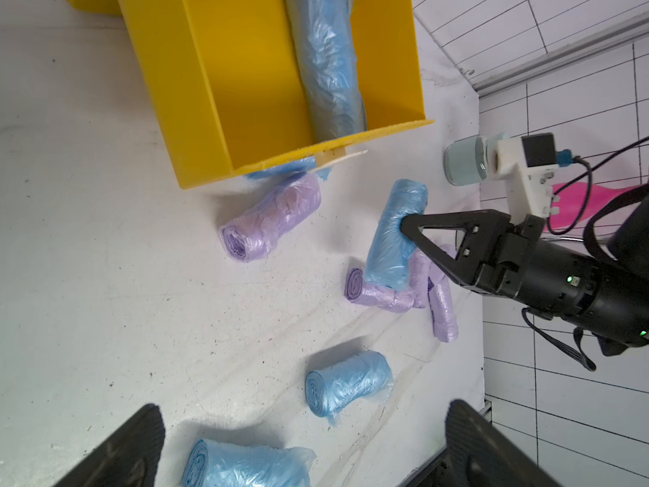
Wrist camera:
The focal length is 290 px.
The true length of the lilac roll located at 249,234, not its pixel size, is 105 millimeters.
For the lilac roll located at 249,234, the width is 33 millimeters.
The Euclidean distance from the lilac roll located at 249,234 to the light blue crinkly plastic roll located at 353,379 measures 187 millimeters.
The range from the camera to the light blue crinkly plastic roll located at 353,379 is 308 millimeters.
